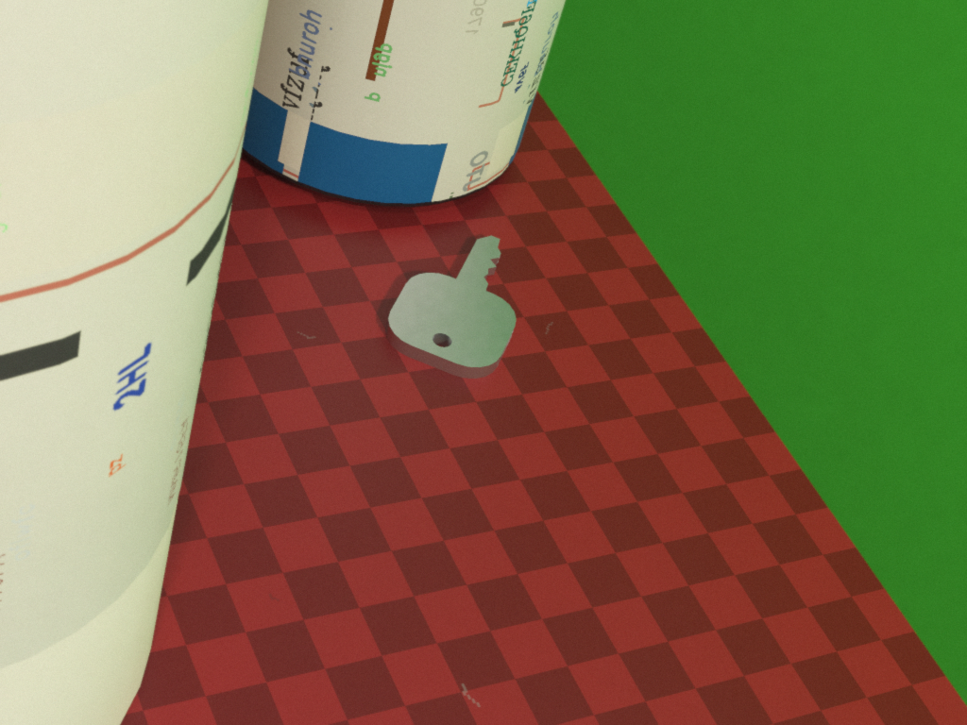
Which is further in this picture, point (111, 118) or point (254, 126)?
point (254, 126)

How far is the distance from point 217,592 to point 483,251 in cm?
11.0

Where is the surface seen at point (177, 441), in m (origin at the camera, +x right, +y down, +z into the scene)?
(-0.041, 0.011, 0.237)

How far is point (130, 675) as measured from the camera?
26.9cm

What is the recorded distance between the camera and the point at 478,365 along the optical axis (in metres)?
0.35

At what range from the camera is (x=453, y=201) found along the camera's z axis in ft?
1.28

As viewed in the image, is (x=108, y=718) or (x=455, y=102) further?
(x=455, y=102)

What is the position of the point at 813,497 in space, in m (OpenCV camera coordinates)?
(0.066, 0.027, 0.351)

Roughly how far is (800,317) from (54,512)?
0.41 m

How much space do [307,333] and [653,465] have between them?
73 mm

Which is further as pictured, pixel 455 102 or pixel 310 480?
pixel 455 102

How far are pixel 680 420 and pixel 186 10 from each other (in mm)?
201

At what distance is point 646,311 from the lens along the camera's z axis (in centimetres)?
37.9

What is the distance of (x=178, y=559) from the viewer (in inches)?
11.89

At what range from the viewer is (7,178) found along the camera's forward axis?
0.17 meters

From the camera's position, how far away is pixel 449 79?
0.36 metres

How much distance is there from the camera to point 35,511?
0.695 ft
